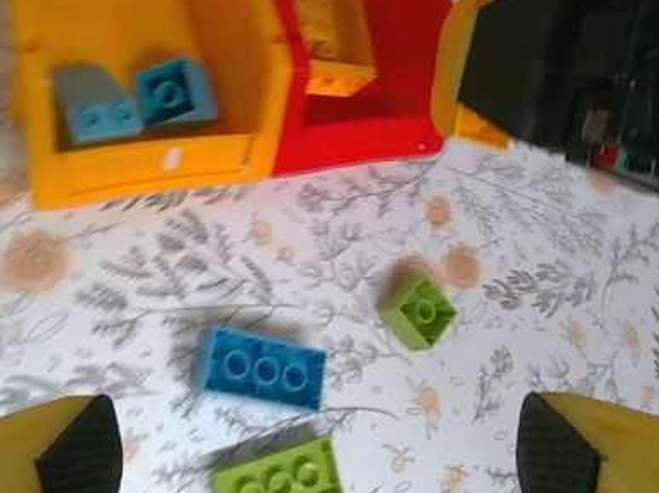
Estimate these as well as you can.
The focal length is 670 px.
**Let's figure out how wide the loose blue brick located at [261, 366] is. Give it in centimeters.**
3 cm

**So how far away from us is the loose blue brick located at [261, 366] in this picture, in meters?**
Approximately 0.33 m.

